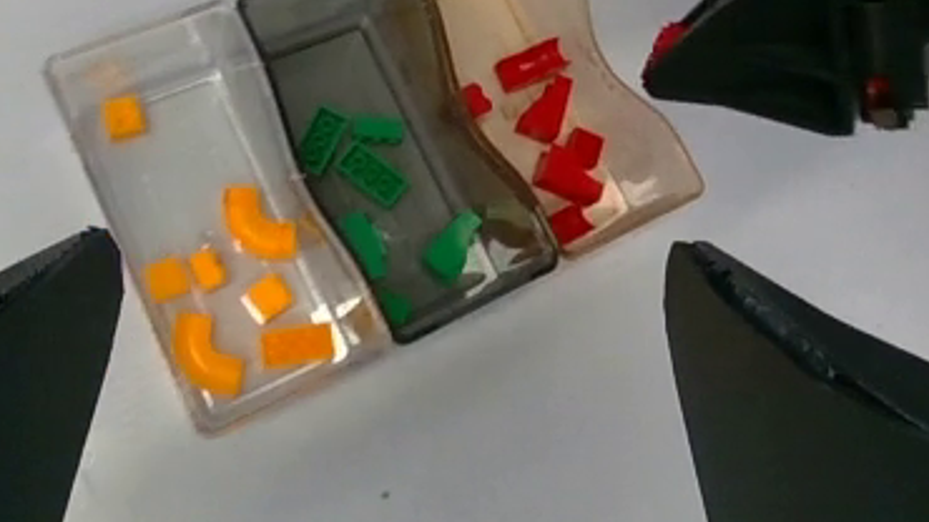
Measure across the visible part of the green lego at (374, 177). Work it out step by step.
True span ≈ 3.3 cm
Edges: (344, 155), (400, 197)
Apparent span = √((400 - 344)² + (197 - 155)²) = 70 px
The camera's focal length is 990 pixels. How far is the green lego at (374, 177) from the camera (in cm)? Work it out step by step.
Distance from the camera = focal length × true span / apparent span = 990 × 3.3 / 70 = 46.7 cm
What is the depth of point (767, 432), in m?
0.107
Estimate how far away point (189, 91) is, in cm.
46.0
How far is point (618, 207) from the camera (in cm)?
49.6
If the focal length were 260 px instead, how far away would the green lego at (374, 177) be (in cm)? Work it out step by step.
Distance from the camera = focal length × true span / apparent span = 260 × 3.3 / 70 = 12.3 cm
